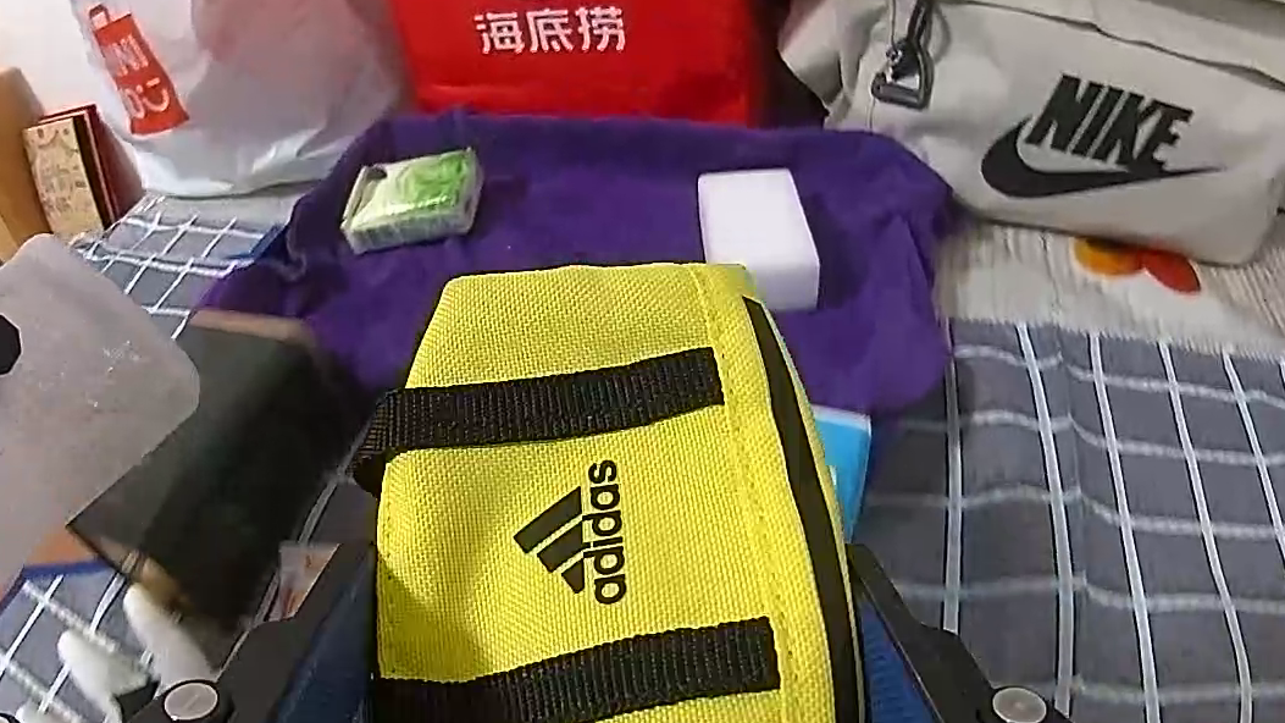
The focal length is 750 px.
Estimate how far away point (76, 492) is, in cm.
18.2
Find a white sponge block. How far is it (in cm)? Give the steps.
Location: (749, 213)
Opposite edges: (705, 247), (810, 235)
Apparent span = √((810 - 705)² + (247 - 235)²) = 106 px
Real span ≈ 5.0 cm
Depth = focal length × real span / apparent span = 750 × 5.0 / 106 = 35.4 cm
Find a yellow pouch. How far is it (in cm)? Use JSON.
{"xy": [614, 704], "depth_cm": 9.1}
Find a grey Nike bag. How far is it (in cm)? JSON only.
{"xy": [1089, 70], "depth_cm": 30.2}
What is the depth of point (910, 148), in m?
0.37
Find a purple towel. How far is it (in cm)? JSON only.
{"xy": [574, 191], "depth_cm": 43.7}
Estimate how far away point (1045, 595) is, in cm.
22.1
